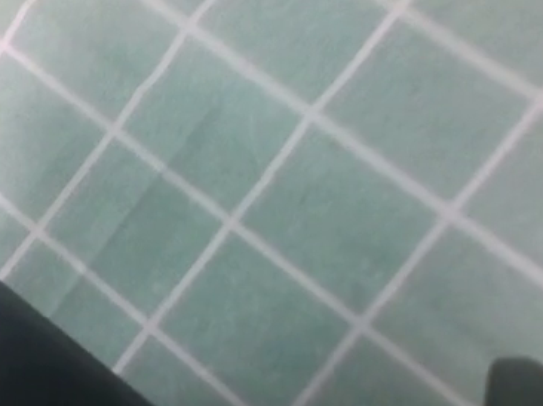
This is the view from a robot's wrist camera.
estimated depth of the spot at (20, 40) (centimeters) = 31.2
the spot at (373, 181) depth value (centimeters) = 27.5
the spot at (67, 257) observed depth (centimeters) = 29.0
measured depth of the spot at (22, 217) (centimeters) = 29.6
